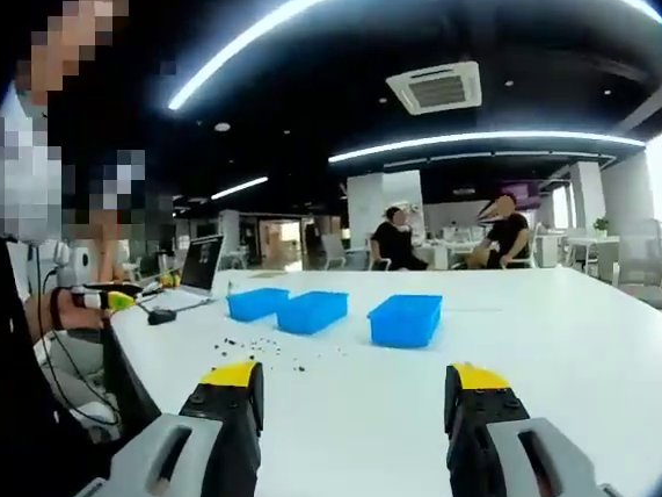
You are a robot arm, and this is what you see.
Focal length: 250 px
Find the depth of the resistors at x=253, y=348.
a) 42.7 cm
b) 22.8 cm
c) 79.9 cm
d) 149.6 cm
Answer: a
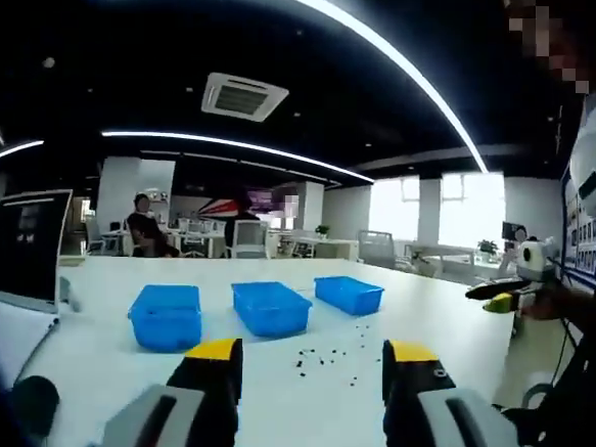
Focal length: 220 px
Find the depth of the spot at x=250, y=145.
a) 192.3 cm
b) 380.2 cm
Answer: b
